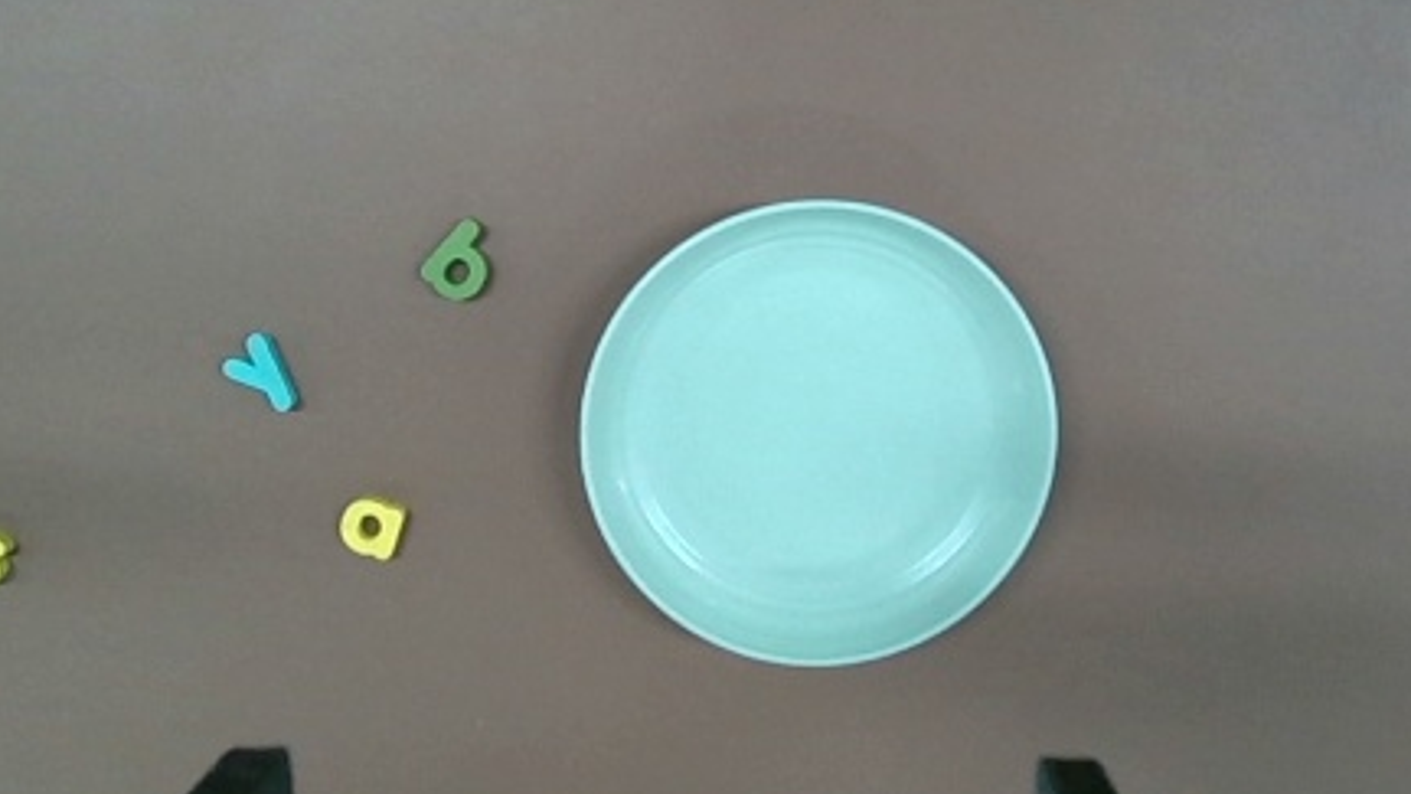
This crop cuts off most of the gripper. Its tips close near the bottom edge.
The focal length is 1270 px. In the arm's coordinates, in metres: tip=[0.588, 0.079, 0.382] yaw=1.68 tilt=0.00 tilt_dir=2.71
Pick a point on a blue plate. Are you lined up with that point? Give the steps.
Blue plate: at (821, 400)
Going straight down, the gripper lands at: (724, 363)
Offset right in the image ≈ 0.041 m
Offset up in the image ≈ -0.018 m
Image right, in the arm's axes = (cos(yaw), sin(yaw)) = (cos(1.68), sin(1.68)) = (-0.109, 0.994)
Image up, in the arm's axes = (-sin(yaw), cos(yaw)) = (-0.994, -0.109)
Move = offset right · image right + offset up · image up = 0.041 · (-0.109, 0.994) + (-0.018) · (-0.994, -0.109) = (0.013, 0.043) m
New position = tip + move = (0.588, 0.079) + (0.013, 0.043) = (0.601, 0.122) m
Distance to move = √(0.013² + 0.043²) = 0.045 m
Lined up (within 0.02 m)? 0.045 ≥ 0.02, so no
